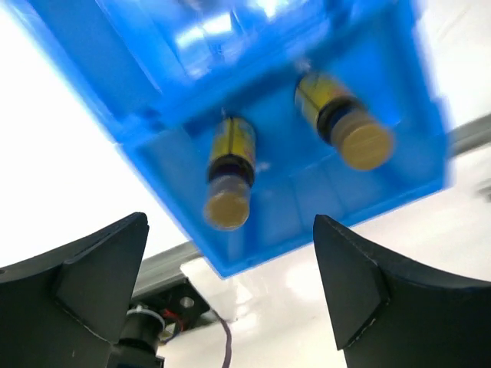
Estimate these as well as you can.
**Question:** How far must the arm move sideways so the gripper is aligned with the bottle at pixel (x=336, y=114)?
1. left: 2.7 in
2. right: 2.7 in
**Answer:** 2

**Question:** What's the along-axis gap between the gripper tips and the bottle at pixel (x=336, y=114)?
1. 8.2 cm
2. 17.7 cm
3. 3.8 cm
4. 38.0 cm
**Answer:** 1

